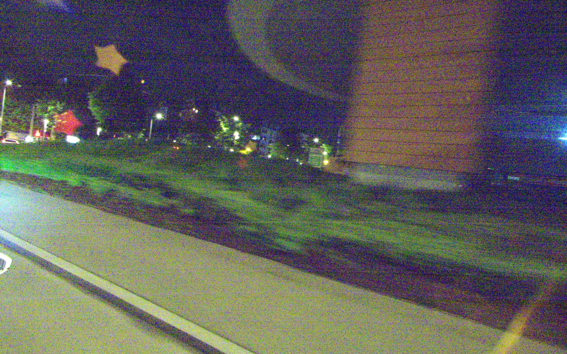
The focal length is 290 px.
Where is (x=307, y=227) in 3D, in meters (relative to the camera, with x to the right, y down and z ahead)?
(0.44, 0.79, 5.62)

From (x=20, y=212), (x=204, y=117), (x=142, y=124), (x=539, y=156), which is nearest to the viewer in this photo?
(x=20, y=212)

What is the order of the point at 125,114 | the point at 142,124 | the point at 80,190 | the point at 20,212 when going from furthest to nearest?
the point at 142,124 > the point at 125,114 > the point at 80,190 > the point at 20,212

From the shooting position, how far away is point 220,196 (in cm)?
663

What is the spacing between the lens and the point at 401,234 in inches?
198

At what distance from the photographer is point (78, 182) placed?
33.0ft

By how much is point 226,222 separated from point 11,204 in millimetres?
5365

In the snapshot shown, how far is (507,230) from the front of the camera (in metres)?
4.86

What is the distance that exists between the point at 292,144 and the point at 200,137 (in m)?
26.9

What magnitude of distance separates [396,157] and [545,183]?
94.4 feet

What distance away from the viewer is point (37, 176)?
1153 cm

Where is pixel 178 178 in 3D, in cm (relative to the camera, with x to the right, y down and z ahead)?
(-322, -20, 884)

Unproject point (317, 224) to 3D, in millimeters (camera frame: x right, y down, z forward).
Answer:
(649, 762, 5825)

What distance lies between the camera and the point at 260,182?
26.1ft

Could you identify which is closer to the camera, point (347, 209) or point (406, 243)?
point (406, 243)

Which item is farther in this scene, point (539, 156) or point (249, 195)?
point (539, 156)

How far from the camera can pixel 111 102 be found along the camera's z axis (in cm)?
3677

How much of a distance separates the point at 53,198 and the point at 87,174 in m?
2.35

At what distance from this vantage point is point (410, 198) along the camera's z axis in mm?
6392

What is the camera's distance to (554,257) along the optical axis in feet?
12.7

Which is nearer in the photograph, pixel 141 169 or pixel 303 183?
pixel 303 183

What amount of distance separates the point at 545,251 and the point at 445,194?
281 cm

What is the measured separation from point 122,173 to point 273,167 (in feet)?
16.6
